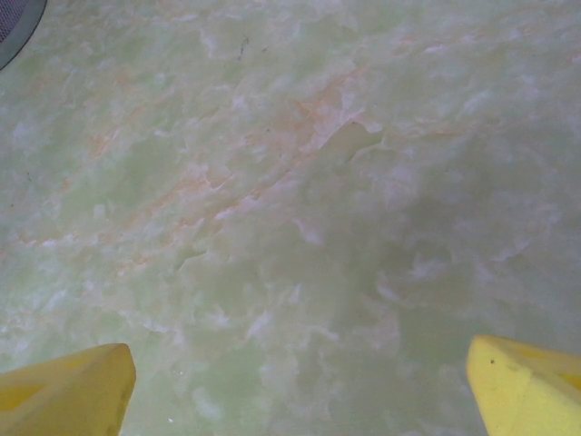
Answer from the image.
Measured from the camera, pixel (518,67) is 24.5 cm away.
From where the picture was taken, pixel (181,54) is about 34.0 cm away.
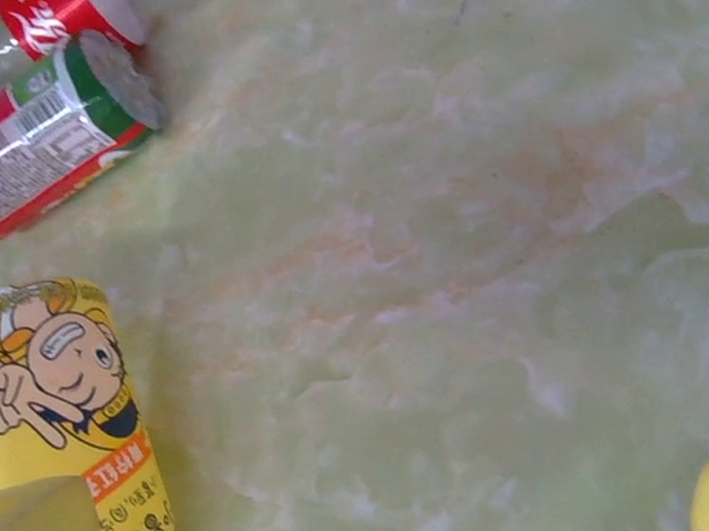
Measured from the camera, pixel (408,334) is 26.0 cm away.
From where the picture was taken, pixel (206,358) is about 29.2 cm away.
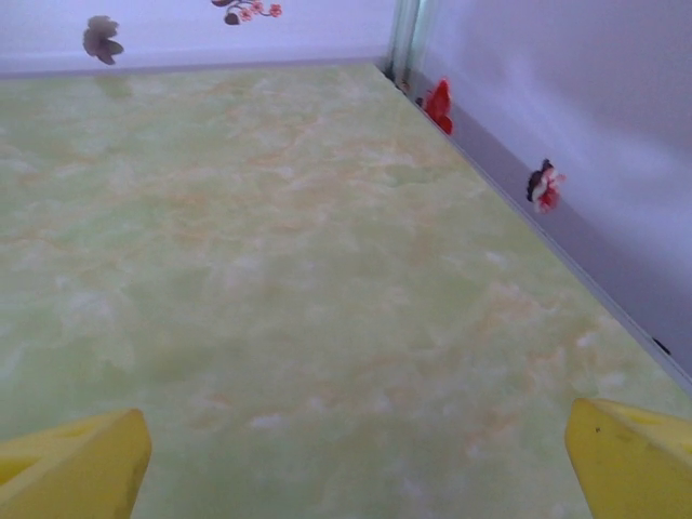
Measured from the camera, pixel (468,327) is 23.1 cm away.
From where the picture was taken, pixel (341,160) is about 33.2 cm away.
